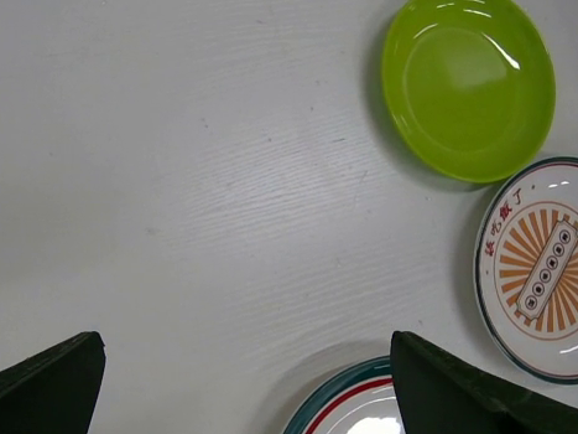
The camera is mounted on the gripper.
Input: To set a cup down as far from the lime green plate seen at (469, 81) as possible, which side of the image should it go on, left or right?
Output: left
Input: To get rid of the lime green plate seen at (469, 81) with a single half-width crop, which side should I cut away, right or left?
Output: right
